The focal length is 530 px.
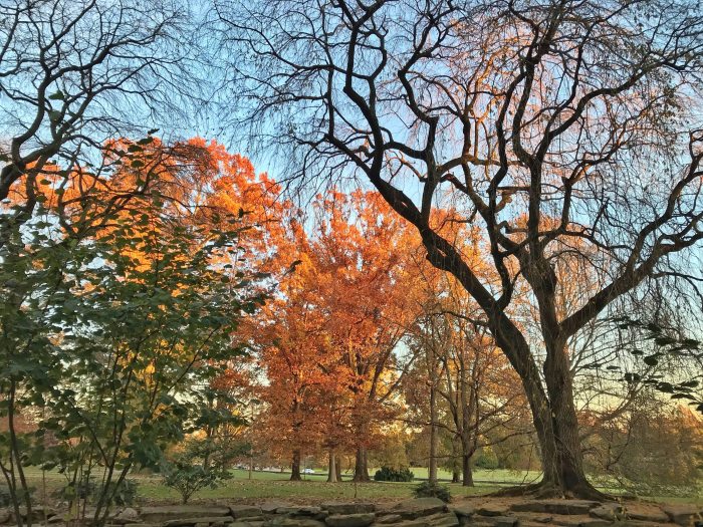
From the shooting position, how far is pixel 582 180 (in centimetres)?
584

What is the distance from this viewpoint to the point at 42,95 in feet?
25.4

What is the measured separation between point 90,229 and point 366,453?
46.4 feet

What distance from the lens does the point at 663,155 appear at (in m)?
4.45

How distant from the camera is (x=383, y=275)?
14922mm

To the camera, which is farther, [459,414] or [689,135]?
[459,414]

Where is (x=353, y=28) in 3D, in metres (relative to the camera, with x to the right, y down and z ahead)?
(0.02, -2.76, 6.22)

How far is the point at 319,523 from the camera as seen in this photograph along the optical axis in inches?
237

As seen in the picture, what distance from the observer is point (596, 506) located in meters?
6.27

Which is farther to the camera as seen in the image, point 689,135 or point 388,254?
point 388,254

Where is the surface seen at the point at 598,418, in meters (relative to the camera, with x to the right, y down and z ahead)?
(4.11, 2.58, 8.83)

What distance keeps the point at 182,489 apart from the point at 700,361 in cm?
684

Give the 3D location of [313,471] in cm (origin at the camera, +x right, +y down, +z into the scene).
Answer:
(-175, 967, 2462)

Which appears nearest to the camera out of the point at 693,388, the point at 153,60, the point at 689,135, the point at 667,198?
the point at 693,388

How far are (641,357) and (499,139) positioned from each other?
3.17m

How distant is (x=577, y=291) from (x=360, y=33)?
3906mm

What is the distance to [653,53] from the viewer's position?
175 inches

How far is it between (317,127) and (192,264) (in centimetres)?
409

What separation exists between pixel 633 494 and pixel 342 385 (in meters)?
8.12

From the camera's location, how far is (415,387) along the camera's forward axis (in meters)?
14.3

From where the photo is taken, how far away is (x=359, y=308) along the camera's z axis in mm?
14320

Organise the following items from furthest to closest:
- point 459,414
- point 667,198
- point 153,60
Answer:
1. point 459,414
2. point 153,60
3. point 667,198
